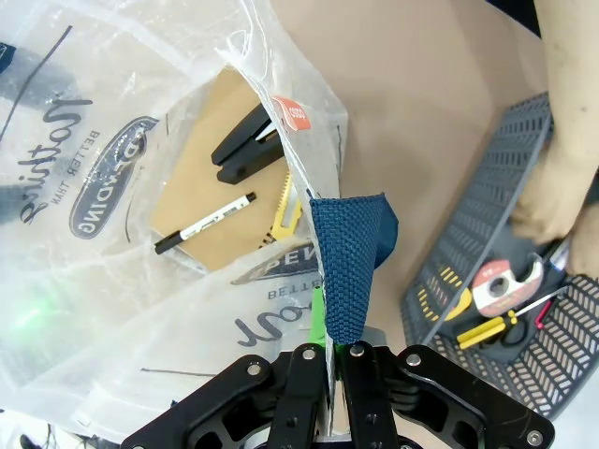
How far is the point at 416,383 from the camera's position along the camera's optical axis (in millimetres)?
90

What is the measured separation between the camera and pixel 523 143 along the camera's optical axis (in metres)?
0.232

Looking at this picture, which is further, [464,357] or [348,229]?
[464,357]

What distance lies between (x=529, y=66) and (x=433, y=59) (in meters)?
0.127

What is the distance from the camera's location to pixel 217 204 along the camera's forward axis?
0.377 metres

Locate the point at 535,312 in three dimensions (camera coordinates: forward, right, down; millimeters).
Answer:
(337, 290, 100)

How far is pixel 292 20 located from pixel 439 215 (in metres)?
0.273

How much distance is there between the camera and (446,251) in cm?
31.1

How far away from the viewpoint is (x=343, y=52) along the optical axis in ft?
1.070

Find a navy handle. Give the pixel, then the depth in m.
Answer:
[348, 263], 0.102 m

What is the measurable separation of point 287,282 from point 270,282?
1.3 cm

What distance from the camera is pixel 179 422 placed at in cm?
7.6

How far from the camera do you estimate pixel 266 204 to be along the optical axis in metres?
0.372

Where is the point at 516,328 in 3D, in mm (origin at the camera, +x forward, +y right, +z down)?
(342, 264, 119)

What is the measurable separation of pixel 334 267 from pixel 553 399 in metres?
0.338

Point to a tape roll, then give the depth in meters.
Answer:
(496, 285), 0.331 meters

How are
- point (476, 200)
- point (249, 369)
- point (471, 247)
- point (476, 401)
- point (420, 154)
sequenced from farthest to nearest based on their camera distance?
point (420, 154), point (476, 200), point (471, 247), point (249, 369), point (476, 401)

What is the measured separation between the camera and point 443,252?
320 millimetres

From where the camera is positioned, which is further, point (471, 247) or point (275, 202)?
point (275, 202)
